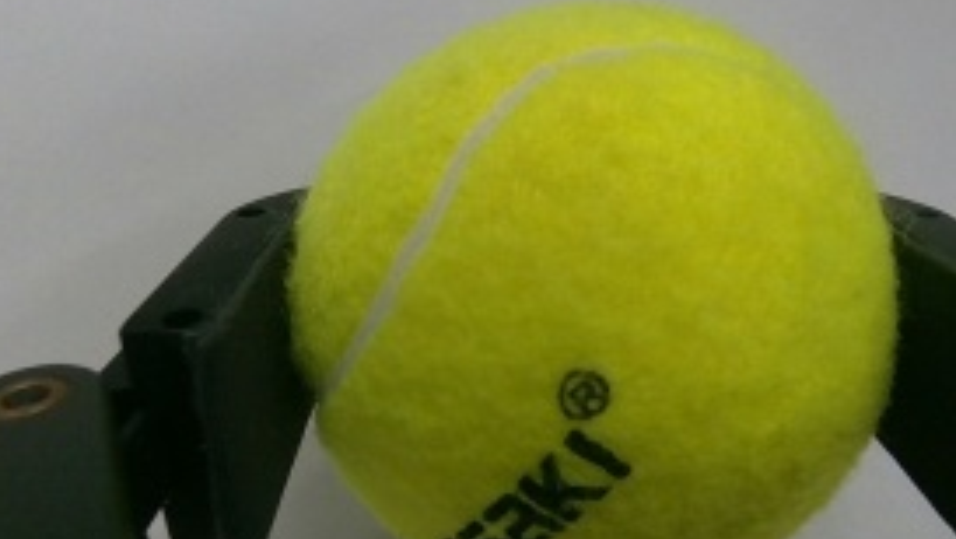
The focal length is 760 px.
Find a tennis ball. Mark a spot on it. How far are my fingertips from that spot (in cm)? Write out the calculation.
Where the fingertips would meet: at (562, 275), depth ≈ 10.8 cm
Tennis ball: at (593, 281), depth ≈ 6.9 cm
Forward = object depth − fingertip depth = 6.9 − 10.8 = -3.9 cm
Right of the fingertips ≈ 0.1 cm
Down from the fingertips ≈ 0.2 cm
Total distance = √(forward² + right² + down²) = √((-3.9)² + 0.1² + 0.2²) = 3.9 cm
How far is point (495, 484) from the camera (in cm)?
7.7
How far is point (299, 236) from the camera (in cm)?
9.2
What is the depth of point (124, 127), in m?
0.15
